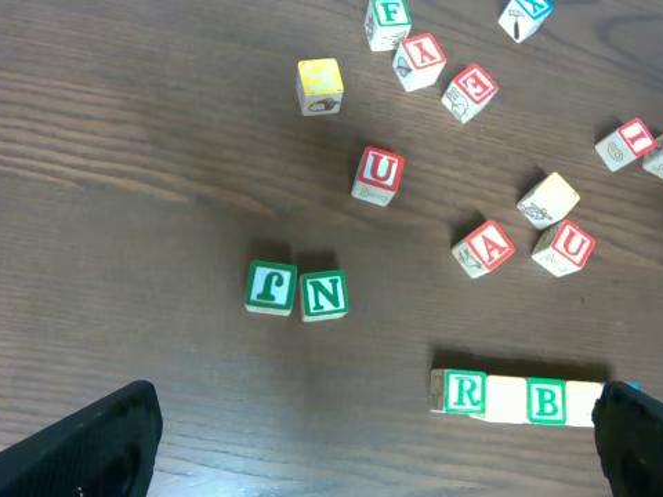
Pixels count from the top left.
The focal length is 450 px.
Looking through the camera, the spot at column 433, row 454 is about 30.9 centimetres away.
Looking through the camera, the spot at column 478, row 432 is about 31.6 centimetres away.
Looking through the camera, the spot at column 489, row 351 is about 33.3 centimetres away.
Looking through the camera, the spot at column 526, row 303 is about 34.6 centimetres away.
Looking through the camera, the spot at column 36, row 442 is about 7.4 centimetres away.
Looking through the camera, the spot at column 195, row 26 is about 37.6 centimetres away.
